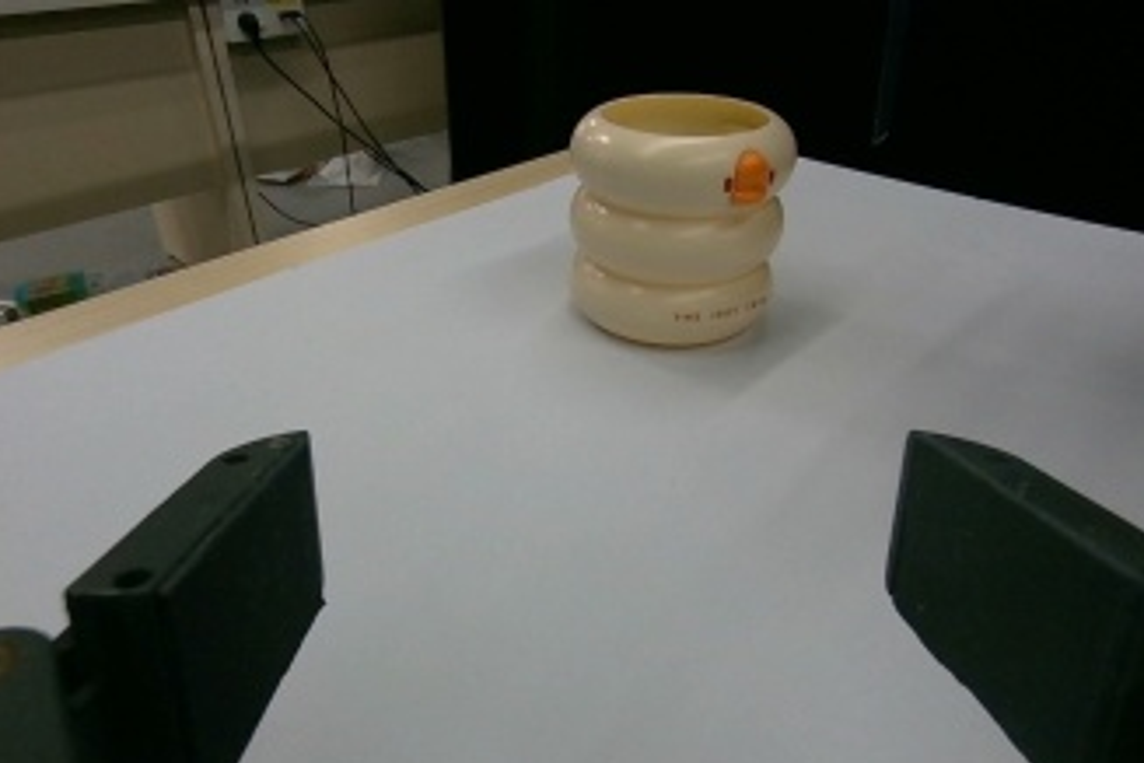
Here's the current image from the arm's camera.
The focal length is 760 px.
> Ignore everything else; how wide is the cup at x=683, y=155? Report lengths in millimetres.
97 mm or so.
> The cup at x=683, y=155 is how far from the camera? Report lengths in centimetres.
Roughly 31.5 cm.
